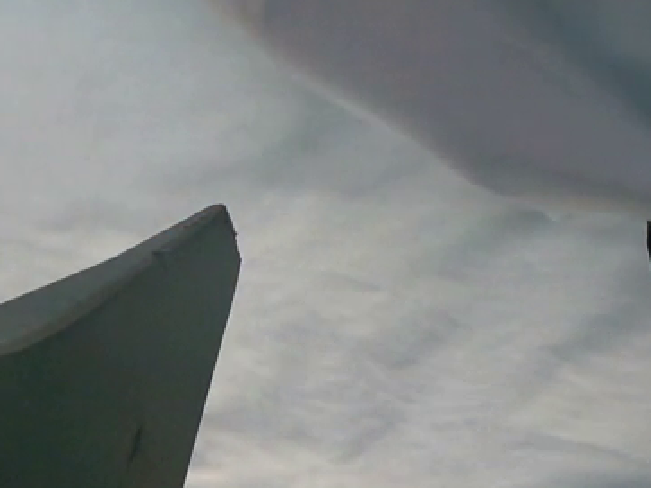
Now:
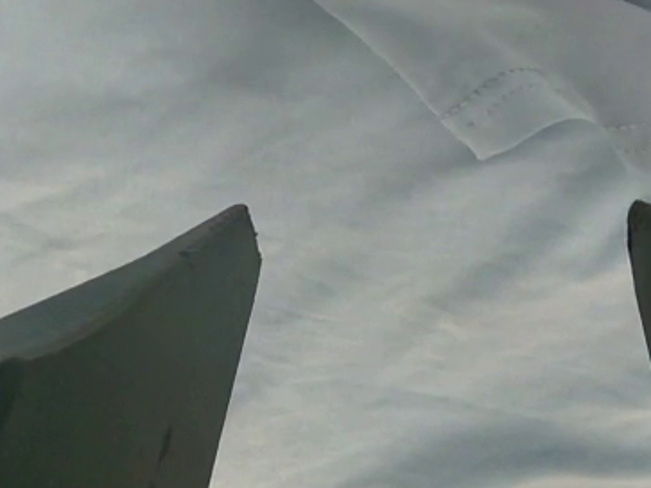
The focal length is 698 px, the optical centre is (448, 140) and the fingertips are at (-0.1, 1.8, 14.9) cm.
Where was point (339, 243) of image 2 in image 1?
[440, 292]
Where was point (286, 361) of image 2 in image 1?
[413, 400]
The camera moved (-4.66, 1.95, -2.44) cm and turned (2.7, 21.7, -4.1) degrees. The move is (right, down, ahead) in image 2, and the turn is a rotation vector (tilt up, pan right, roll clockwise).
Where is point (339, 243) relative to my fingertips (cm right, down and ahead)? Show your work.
In image 1: (440, 292)
Lens distortion: small
Without the rotation = (440, 292) rotated by (-2.7, -21.7, 4.1) degrees = (145, 331)
Parallax in x = 145 - 339 = -194 px
Pixels from centre = 145 - 448 = -303 px
Depth = (focal length * move right - pixels from centre * move ahead) / parallax = (698 * (-4.66) - (-303) * (-2.44)) / (-194) = (-3252.68 - 739.32) / (-194) = -3992 / (-194) = 20.6 cm
Right of the camera = (x - centre x) * depth / focal length = (339 - 448) * 20.6 / 698 = -3.2 cm
Down from the camera = (y - centre y) * depth / focal length = (243 - 140) * 20.6 / 698 = 3.0 cm
From the fingertips = (right, down, depth) - fingertips = (-3.2, 3.0, 20.6) - (-0.1, 1.8, 14.9) = (-3.1, 1.2, 5.7) cm
Between the fingers? no
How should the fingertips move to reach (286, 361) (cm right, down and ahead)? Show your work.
In image 1: (413, 400)
Lens distortion: small
Without the rotation = (413, 400) rotated by (-2.7, -21.7, 4.1) degrees = (102, 454)
Parallax in x = 102 - 286 = -184 px
Pixels from centre = 102 - 448 = -346 px
Depth = (focal length * move right - pixels from centre * move ahead) / parallax = (698 * (-4.66) - (-346) * (-2.44)) / (-184) = (-3252.68 - 844.24) / (-184) = -4096.92 / (-184) = 22.3 cm
Right of the camera = (x - centre x) * depth / focal length = (286 - 448) * 22.3 / 698 = -5.2 cm
Down from the camera = (y - centre y) * depth / focal length = (361 - 140) * 22.3 / 698 = 7.1 cm
From the fingertips = (right, down, depth) - fingertips = (-5.2, 7.1, 22.3) - (-0.1, 1.8, 14.9) = (-5.1, 5.3, 7.4) cm
Between the fingers? no
